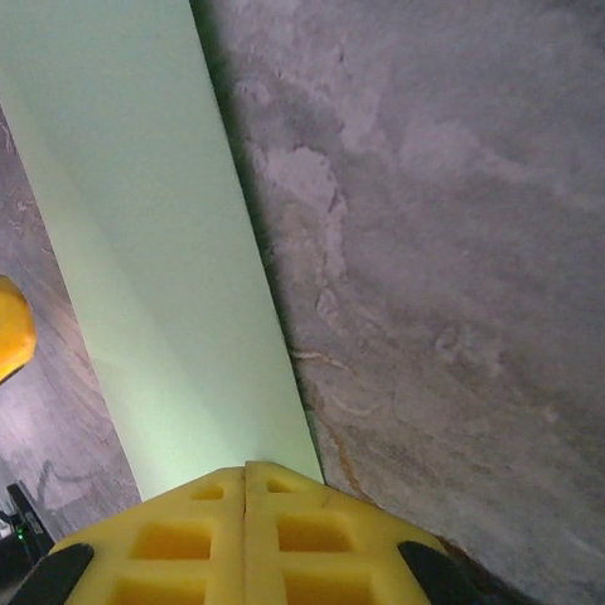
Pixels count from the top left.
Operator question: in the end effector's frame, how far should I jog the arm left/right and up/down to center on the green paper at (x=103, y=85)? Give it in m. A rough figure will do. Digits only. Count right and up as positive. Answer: [-0.03, 0.07]
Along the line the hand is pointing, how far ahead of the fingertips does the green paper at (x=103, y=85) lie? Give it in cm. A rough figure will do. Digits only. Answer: 3
